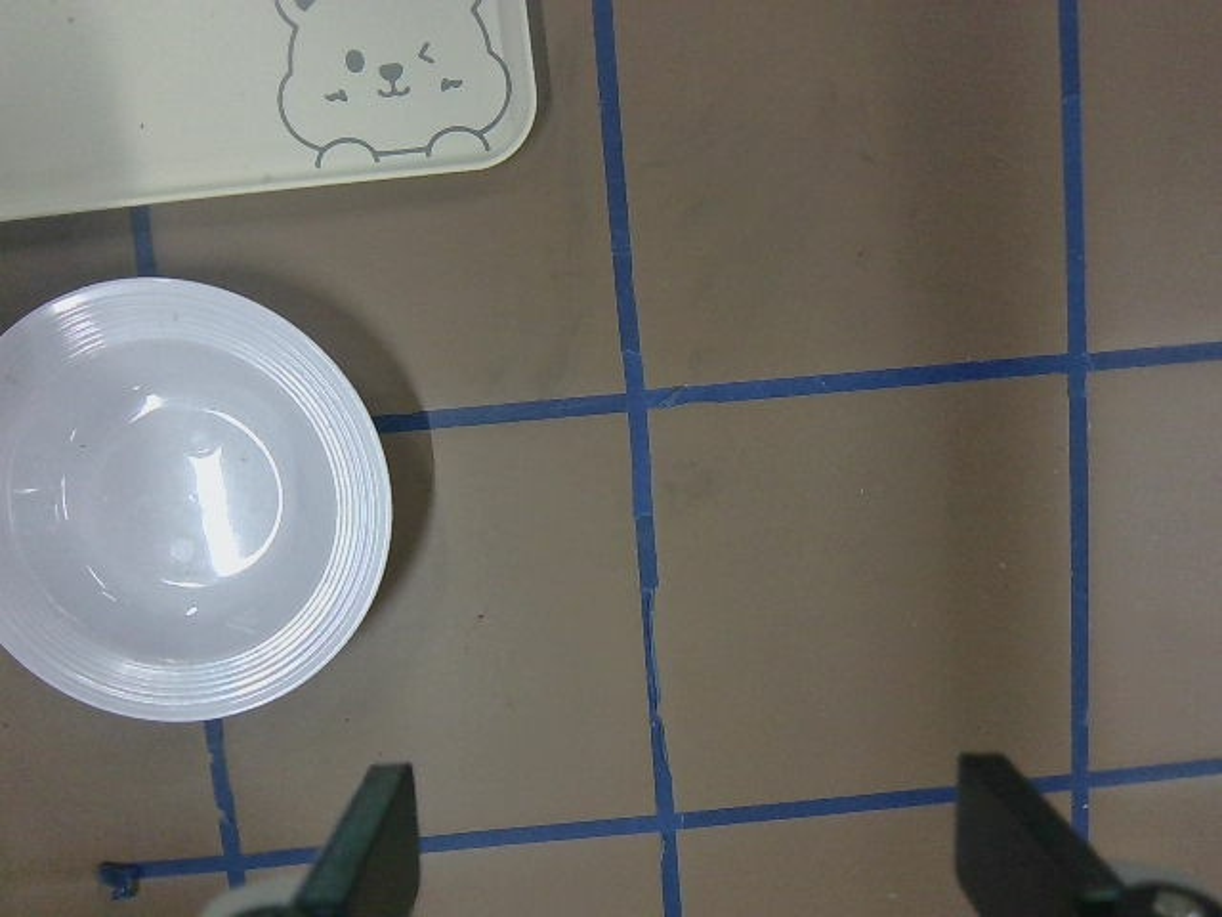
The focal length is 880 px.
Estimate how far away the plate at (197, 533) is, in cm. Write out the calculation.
Actual size ≈ 22.3 cm
Opposite edges: (195, 283), (195, 719)
Apparent size = 719 - 283 = 436 px
Depth = focal length * actual size / apparent size = 880 * 22.3 / 436 = 45.0 cm
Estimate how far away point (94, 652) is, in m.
0.454
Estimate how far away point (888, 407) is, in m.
0.476
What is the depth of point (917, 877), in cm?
51.5
